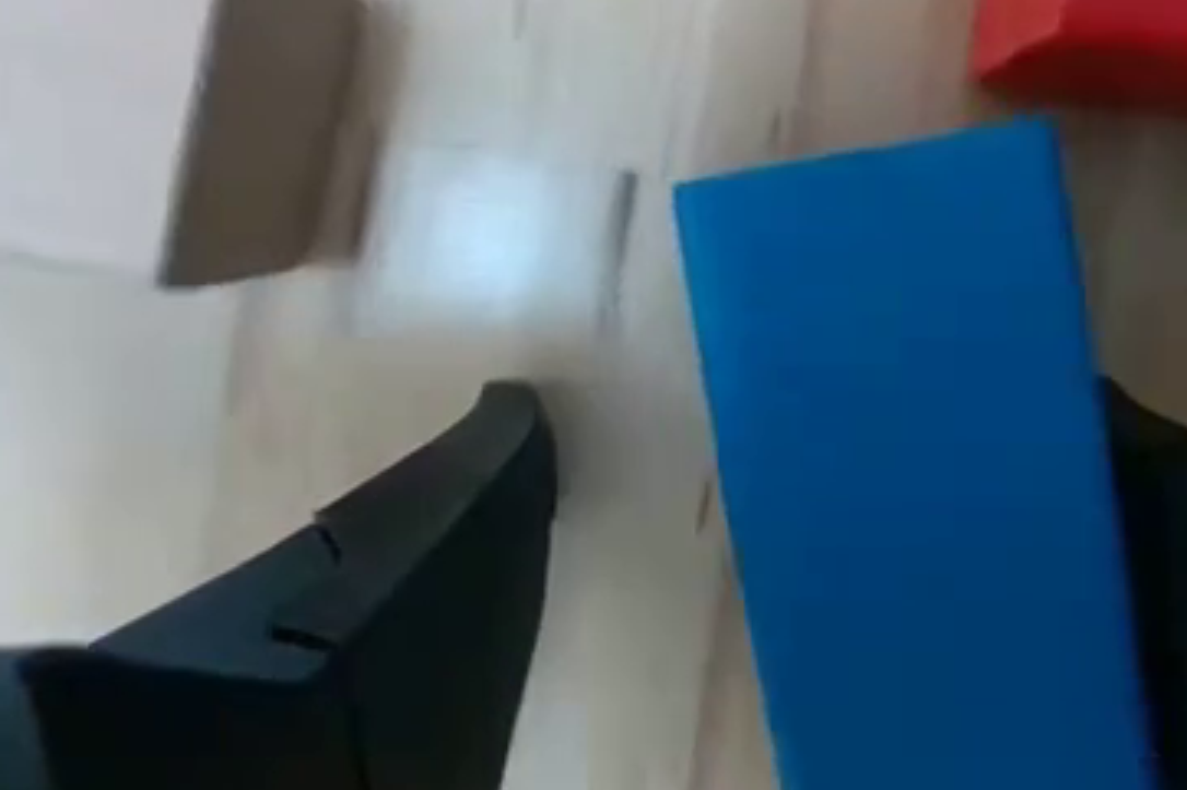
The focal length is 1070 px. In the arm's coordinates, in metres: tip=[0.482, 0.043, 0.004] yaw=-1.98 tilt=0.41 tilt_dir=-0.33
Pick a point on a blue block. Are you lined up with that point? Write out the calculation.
Blue block: at (877, 260)
Where the gripper would land: (800, 441)
Gap right in the image ≈ 0.005 m
Gap up in the image ≈ 0.017 m
Image right, in the arm's axes = (cos(yaw), sin(yaw)) = (cos(-1.98), sin(-1.98)) = (-0.398, -0.917)
Image up, in the arm's axes = (-sin(yaw), cos(yaw)) = (0.917, -0.398)
Move = gap right × image right + gap up × image up = 0.005 × (-0.398, -0.917) + 0.017 × (0.917, -0.398) = (0.014, -0.011) m
Target = tip + move = (0.482, 0.043) + (0.014, -0.011) = (0.496, 0.032) m
Distance to move = √(0.014² + (-0.011)²) = 0.018 m
Lined up (within 0.02 m)? 0.018 < 0.02, so yes
